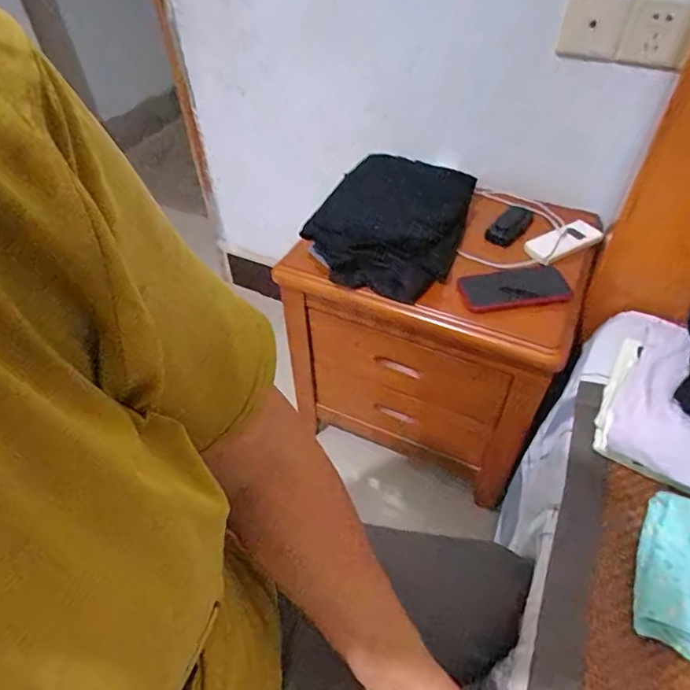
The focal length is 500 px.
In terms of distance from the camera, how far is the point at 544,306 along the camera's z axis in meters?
0.734

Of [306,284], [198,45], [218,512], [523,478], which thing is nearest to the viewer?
[218,512]

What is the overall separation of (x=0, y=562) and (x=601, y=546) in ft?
1.748

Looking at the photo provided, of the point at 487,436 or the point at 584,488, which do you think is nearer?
the point at 584,488

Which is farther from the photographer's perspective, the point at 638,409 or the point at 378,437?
the point at 378,437

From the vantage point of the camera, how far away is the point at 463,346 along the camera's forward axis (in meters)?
0.765

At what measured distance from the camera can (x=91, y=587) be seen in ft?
0.570

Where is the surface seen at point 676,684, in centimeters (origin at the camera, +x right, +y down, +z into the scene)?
(28.7, 29.3, 42.8)

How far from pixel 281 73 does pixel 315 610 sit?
1.083m

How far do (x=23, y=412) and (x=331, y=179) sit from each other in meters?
1.123

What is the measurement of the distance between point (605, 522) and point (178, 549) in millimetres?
483

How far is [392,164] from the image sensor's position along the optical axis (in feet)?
2.929

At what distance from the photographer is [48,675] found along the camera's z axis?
0.531ft

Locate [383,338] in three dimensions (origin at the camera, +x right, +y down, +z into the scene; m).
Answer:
(0.067, -0.011, 0.852)

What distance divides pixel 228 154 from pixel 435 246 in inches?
28.90

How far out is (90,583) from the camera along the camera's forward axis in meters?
0.174

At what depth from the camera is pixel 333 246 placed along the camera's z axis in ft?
2.693

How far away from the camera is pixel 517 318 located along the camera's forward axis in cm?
73.2

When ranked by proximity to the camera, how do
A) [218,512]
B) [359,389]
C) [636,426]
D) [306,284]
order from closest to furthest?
[218,512], [636,426], [306,284], [359,389]

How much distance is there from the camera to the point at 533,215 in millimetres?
880

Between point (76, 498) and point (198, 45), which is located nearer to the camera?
point (76, 498)

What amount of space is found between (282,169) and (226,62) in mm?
261

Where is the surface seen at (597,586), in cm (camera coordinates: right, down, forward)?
(24.9, 23.7, 48.7)
